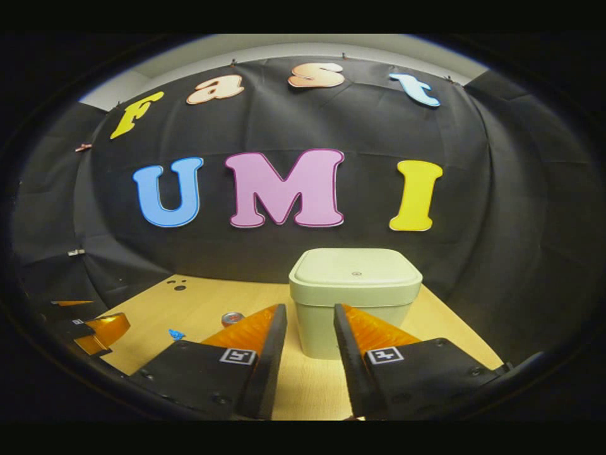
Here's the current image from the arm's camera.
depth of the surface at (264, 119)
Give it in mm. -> The surface at (264, 119) sits about 542 millimetres away.
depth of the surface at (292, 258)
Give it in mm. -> The surface at (292, 258) sits about 727 millimetres away.
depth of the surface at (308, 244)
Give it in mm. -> The surface at (308, 244) sits about 695 millimetres away.
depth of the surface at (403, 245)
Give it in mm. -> The surface at (403, 245) sits about 669 millimetres away.
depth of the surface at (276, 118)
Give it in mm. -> The surface at (276, 118) sits about 541 millimetres away.
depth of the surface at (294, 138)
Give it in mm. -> The surface at (294, 138) sits about 559 millimetres away.
